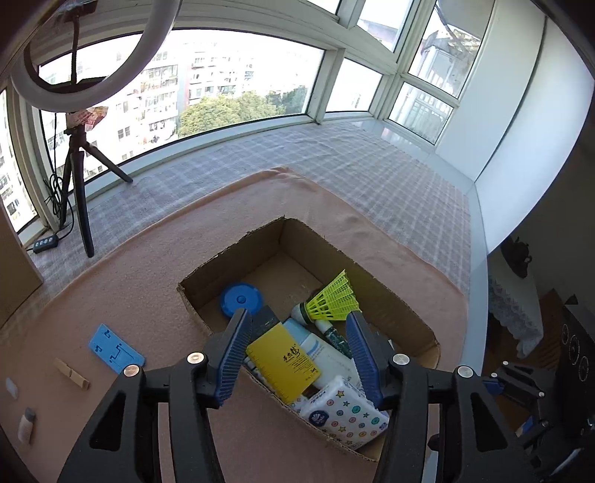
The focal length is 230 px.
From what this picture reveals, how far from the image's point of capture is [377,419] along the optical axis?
158 millimetres

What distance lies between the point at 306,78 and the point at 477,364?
92.9cm

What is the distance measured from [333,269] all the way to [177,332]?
203 millimetres

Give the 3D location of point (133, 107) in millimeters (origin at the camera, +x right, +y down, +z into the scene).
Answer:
(-334, -295, 298)

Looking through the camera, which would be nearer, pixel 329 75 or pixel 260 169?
pixel 260 169

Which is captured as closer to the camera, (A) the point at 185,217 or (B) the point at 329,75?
(A) the point at 185,217

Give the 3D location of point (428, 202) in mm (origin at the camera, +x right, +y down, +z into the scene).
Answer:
(380, -149, 584)

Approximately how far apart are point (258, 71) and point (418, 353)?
0.725m

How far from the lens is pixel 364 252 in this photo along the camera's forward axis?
0.372m

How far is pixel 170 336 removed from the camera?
21.6 centimetres

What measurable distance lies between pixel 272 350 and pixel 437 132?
4.906 ft

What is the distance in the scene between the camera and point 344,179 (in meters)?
0.527

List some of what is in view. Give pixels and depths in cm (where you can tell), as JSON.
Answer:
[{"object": "black tripod", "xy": [80, 185]}, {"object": "wooden clothespin", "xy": [70, 373]}, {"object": "black cable remote", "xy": [45, 243]}, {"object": "small tube", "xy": [26, 424]}, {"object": "blue plastic stand", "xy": [116, 348], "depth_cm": 17.8}, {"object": "peach-coloured blanket", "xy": [156, 268], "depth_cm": 26.2}]

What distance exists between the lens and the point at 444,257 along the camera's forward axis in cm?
43.7

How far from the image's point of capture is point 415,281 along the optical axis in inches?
14.18

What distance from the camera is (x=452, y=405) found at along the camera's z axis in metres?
0.052

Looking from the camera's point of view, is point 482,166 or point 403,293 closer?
point 403,293

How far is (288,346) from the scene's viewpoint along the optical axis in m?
0.211
